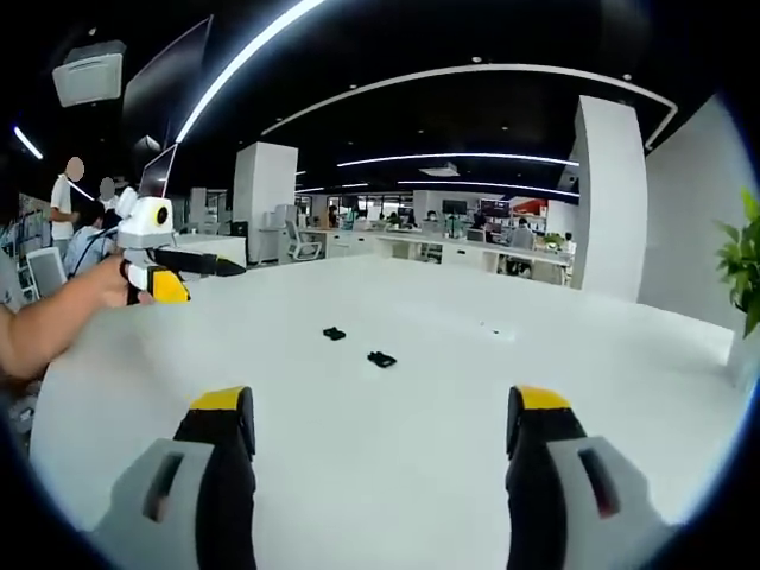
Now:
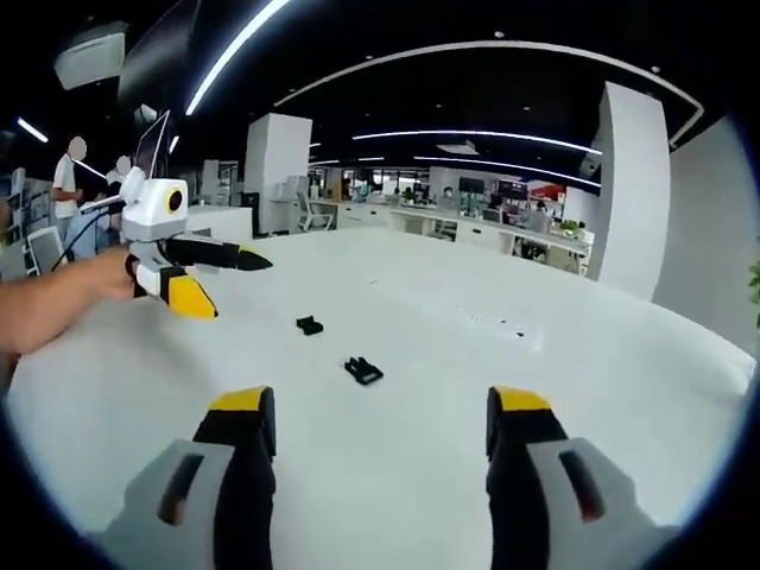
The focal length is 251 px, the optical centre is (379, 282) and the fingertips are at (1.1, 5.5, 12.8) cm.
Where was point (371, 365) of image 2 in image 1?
[389, 357]
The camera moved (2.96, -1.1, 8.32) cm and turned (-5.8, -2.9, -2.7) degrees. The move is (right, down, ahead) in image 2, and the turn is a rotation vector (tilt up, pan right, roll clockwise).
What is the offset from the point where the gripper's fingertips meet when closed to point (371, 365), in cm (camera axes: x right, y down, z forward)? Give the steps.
Match in image 1: (389, 357)
Lens distortion: small
With the camera's turn undone = (389, 357) rotated by (5.8, 2.9, 2.7) degrees = (398, 331)
Disparity in y = 331 - 365 = -34 px
Pixels from centre = 331 - 282 = 49 px
Depth = (focal length * move down - pixels from centre * move ahead) / disparity = (251 * (-1.1) - 49 * 8.32) / (-34) = (-276.1 - 407.68) / (-34) = -683.78 / (-34) = 20.1 cm
Right of the camera: about -0.6 cm
Down from the camera: about 6.9 cm
From the fingertips = (right, down, depth) - fingertips = (-0.6, 6.9, 20.1) - (1.1, 5.5, 12.8) = (-1.7, 1.4, 7.3) cm
Between the fingers? no
